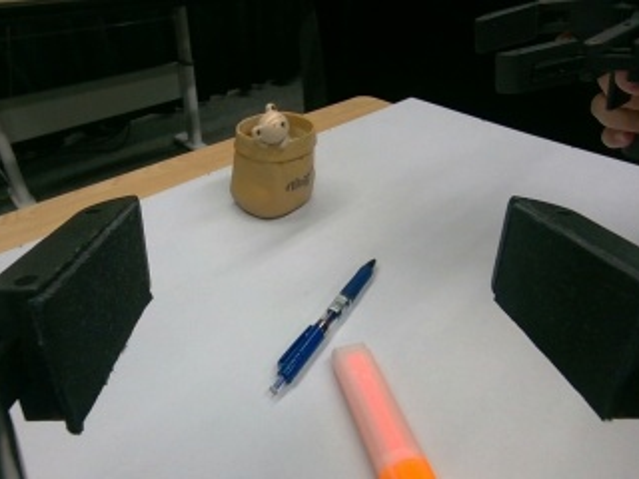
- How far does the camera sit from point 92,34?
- About 1.799 m.
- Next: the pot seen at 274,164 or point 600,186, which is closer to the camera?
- The pot seen at 274,164.
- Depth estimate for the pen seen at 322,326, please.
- About 0.303 m.
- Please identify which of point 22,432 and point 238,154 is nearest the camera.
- Point 22,432.
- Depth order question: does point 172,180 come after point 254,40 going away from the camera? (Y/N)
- N.
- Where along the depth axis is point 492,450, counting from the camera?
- About 0.249 m.
